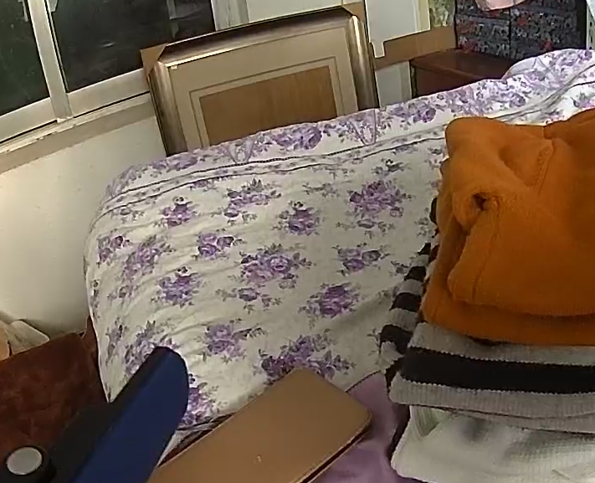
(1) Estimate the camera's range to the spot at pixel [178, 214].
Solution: Depth: 612 mm.
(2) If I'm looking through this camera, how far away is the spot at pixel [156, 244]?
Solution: Close to 565 mm.
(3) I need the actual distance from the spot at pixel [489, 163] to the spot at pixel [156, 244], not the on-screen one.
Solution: I get 445 mm.
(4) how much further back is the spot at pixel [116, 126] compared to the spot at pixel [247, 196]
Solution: Around 735 mm, I think.
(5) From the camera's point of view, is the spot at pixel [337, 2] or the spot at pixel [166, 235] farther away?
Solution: The spot at pixel [337, 2] is deeper.
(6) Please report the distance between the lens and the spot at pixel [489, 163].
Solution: The depth is 186 mm.
